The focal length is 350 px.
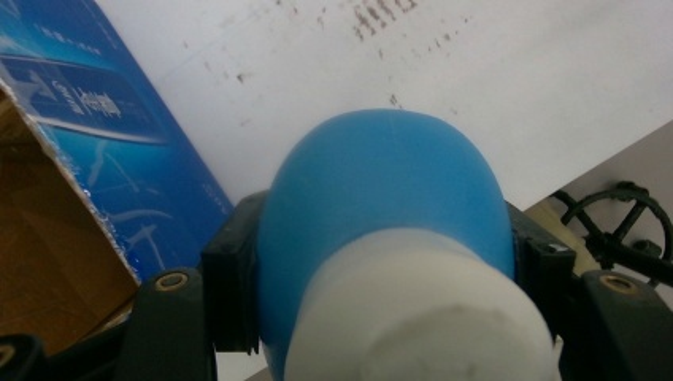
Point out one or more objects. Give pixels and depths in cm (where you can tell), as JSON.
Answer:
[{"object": "blue bottle", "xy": [389, 197]}, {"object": "box", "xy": [88, 134], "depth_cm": 19.5}]

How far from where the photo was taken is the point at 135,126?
0.819 feet

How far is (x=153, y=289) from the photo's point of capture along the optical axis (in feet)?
0.218

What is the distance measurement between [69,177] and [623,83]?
44.6cm

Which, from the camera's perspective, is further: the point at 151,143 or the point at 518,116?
the point at 518,116

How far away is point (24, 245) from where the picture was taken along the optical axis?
0.230 metres

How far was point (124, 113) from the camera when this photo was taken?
0.799 ft

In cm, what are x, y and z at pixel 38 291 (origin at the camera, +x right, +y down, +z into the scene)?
(-19.4, 6.5, 22.2)

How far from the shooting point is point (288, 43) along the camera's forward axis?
318 millimetres

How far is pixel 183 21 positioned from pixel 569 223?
1018mm

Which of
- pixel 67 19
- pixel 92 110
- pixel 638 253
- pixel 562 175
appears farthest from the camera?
pixel 638 253

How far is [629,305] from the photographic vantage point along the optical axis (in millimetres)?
61

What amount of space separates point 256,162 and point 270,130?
3.4 cm

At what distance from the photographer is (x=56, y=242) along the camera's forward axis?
0.251 metres

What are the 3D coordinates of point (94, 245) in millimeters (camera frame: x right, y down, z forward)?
(-197, 44, 278)

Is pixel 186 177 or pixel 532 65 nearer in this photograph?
pixel 186 177

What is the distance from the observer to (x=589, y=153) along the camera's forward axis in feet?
1.106

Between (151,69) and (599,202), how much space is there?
114.6 centimetres
